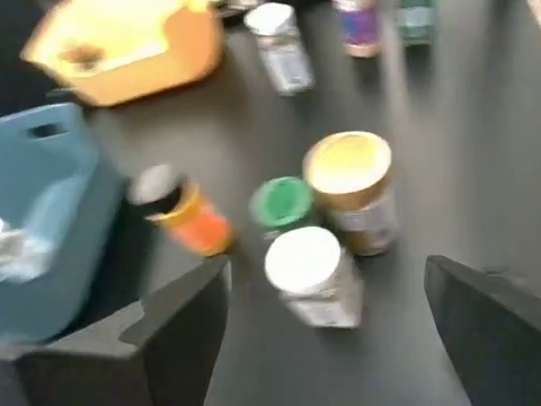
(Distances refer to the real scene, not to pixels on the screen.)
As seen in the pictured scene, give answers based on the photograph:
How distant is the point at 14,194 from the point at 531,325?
635 millimetres

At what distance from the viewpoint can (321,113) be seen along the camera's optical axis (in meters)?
0.471

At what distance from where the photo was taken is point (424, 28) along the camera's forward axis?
0.448 m

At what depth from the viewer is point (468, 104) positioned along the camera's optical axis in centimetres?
39.4

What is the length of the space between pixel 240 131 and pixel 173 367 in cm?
45.7

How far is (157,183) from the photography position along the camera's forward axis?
1.103 ft

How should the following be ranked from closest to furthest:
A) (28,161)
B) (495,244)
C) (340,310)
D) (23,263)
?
(340,310) < (495,244) < (23,263) < (28,161)

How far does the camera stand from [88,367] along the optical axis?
0.047 meters

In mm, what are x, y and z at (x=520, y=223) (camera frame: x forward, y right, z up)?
(305, 221, -18)

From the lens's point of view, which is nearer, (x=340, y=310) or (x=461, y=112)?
(x=340, y=310)

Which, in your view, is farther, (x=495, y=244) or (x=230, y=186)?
(x=230, y=186)

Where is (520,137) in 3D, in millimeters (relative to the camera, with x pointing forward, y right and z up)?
(349, 252, 67)

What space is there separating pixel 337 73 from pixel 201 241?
298 mm

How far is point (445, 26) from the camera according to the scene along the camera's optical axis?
474mm

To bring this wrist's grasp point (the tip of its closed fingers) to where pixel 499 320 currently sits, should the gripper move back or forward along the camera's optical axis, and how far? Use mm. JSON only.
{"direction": "back", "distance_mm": 38}

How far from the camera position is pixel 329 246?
24.3cm

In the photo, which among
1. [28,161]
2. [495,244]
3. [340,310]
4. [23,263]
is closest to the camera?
[340,310]

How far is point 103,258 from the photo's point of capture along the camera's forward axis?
47.3 cm

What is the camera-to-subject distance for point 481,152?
35.6 centimetres

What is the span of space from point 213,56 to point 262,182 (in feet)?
0.946

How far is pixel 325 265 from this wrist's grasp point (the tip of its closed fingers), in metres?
0.130

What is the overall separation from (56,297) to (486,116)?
497mm

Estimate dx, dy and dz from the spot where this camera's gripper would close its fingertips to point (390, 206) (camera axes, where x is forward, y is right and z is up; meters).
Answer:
(0.185, 0.081, 0.017)

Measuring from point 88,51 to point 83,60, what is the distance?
16 mm

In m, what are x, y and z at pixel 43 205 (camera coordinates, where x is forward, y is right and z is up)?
(0.567, -0.338, -0.004)

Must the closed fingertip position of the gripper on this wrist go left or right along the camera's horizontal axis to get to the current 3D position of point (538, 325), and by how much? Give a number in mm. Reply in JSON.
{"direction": "right", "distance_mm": 30}

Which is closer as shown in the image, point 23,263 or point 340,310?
point 340,310
